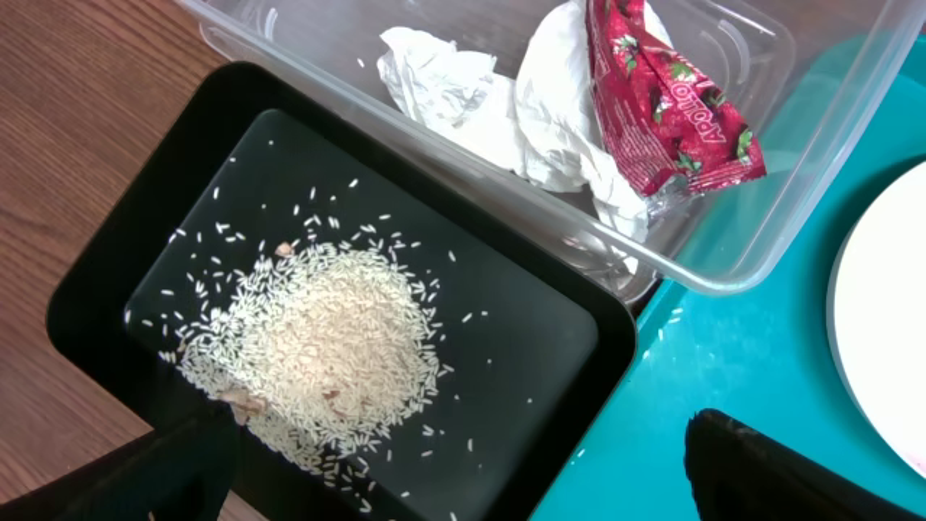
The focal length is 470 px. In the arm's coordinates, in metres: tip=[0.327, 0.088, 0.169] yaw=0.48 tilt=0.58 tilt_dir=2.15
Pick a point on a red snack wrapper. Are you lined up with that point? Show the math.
Red snack wrapper: pixel (676, 132)
Spot straight below the gripper: (483, 359)
Offset right in the image: about 0.088 m
Offset up in the image: about 0.105 m
Image right, in the arm's axes = (cos(yaw), sin(yaw)) = (cos(0.48), sin(0.48)) = (0.887, 0.462)
Image up, in the arm's axes = (-sin(yaw), cos(yaw)) = (-0.462, 0.887)
Move = offset right * image right + offset up * image up = 0.088 * (0.887, 0.462) + 0.105 * (-0.462, 0.887) = (0.030, 0.134) m
New position = tip + move = (0.327, 0.088) + (0.030, 0.134) = (0.357, 0.222) m
Length of the move = sqrt(0.030^2 + 0.134^2) = 0.137 m
Lined up (within 0.02 m)? 0.137 >= 0.02, so no
